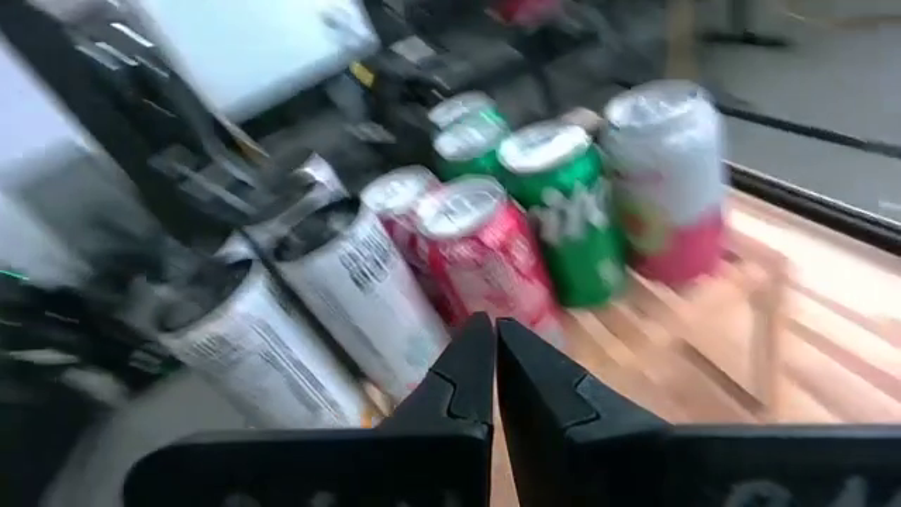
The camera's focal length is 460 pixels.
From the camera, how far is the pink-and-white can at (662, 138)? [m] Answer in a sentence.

I'd say 0.252 m.

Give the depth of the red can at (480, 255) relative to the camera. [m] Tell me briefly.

Roughly 0.245 m from the viewpoint.

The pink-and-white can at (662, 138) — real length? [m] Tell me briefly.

Somewhere around 0.129 m.

